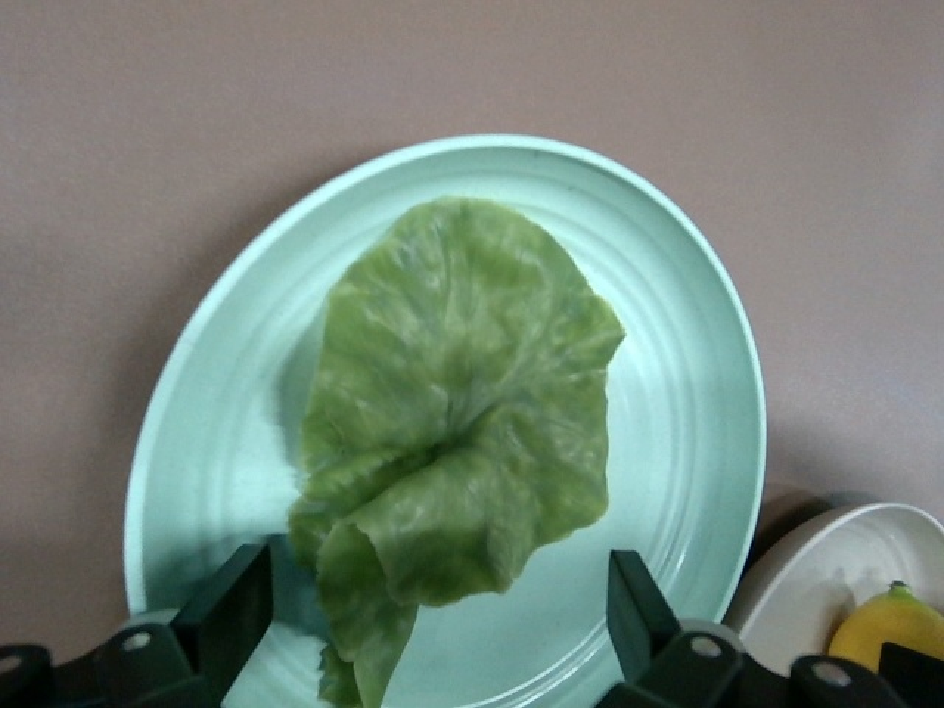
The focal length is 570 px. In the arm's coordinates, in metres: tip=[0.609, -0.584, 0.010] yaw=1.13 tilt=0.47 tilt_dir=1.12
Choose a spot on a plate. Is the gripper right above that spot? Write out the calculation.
Plate: pixel (214, 475)
Where the gripper would land: (440, 576)
Error right in the picture ≈ -0.057 m
Error up in the picture ≈ 0.039 m
Picture right, in the arm's axes = (cos(yaw), sin(yaw)) = (cos(1.13), sin(1.13)) = (0.427, 0.904)
Picture up, in the arm's axes = (-sin(yaw), cos(yaw)) = (-0.904, 0.427)
Move = error right × picture right + error up × picture up = -0.057 × (0.427, 0.904) + 0.039 × (-0.904, 0.427) = (-0.060, -0.035) m
New position = tip + move = (0.609, -0.584) + (-0.060, -0.035) = (0.549, -0.619) m
Length of the move = √((-0.060)² + (-0.035)²) = 0.069 m
Lined up (within 0.02 m)? 0.069 ≥ 0.02, so no
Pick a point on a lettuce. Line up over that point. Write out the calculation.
Lettuce: pixel (453, 427)
Where the gripper would land: (440, 576)
Error right in the picture ≈ 0.005 m
Error up in the picture ≈ 0.044 m
Picture right, in the arm's axes = (cos(yaw), sin(yaw)) = (cos(1.13), sin(1.13)) = (0.427, 0.904)
Picture up, in the arm's axes = (-sin(yaw), cos(yaw)) = (-0.904, 0.427)
Move = error right × picture right + error up × picture up = 0.005 × (0.427, 0.904) + 0.044 × (-0.904, 0.427) = (-0.038, 0.023) m
New position = tip + move = (0.609, -0.584) + (-0.038, 0.023) = (0.571, -0.561) m
Length of the move = √((-0.038)² + 0.023²) = 0.044 m
Lined up before moving (within 0.02 m)? 0.044 ≥ 0.02, so no
